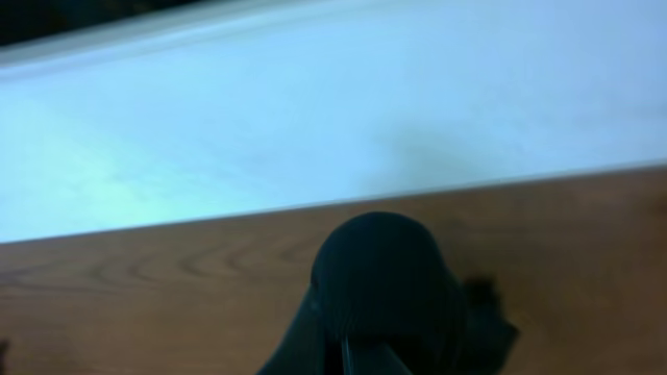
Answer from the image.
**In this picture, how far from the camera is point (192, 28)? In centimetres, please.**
roughly 43.8 centimetres

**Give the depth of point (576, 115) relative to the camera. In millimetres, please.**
roughly 510 millimetres

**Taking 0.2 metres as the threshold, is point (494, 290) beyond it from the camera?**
yes

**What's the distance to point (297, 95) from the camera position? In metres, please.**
roughly 0.495 metres

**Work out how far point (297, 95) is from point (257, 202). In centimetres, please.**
roughly 25.3 centimetres

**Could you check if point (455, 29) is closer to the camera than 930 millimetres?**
yes

